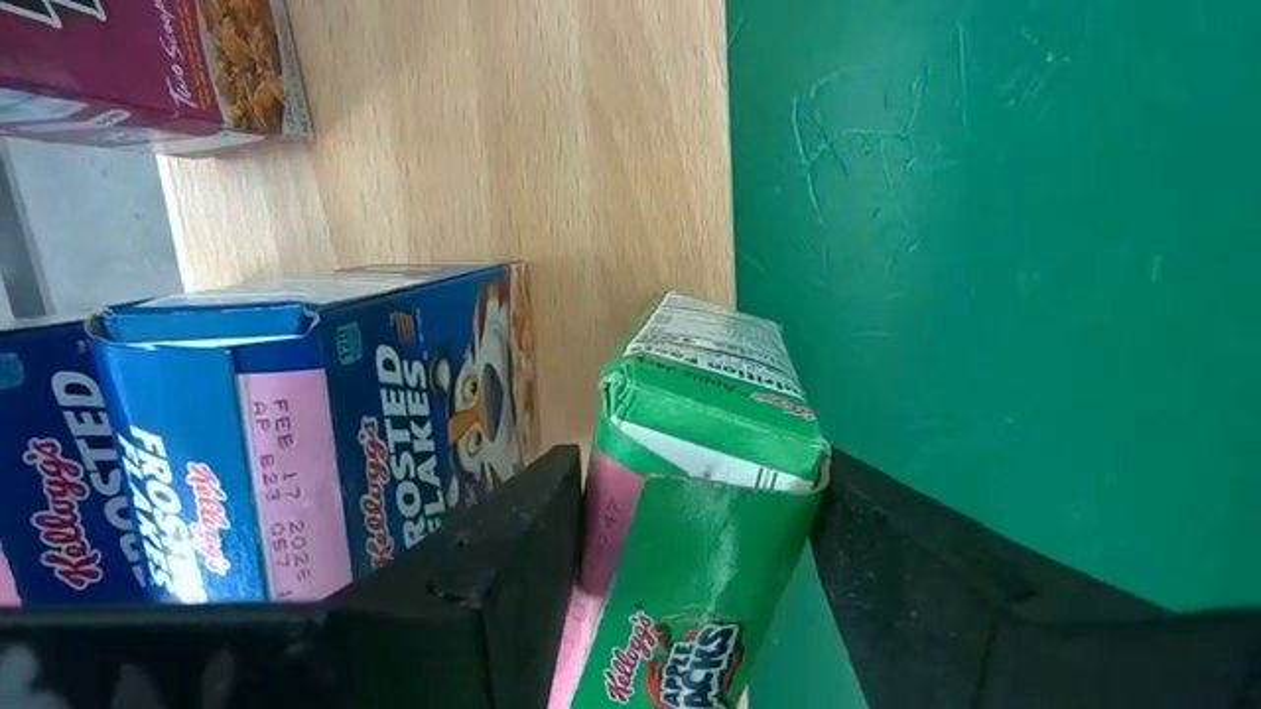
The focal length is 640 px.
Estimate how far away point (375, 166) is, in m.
0.213
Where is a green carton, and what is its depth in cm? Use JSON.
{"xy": [706, 481], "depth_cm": 9.1}
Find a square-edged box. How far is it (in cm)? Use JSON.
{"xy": [322, 394], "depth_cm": 10.0}
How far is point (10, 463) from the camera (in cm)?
11.7
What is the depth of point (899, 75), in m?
0.229
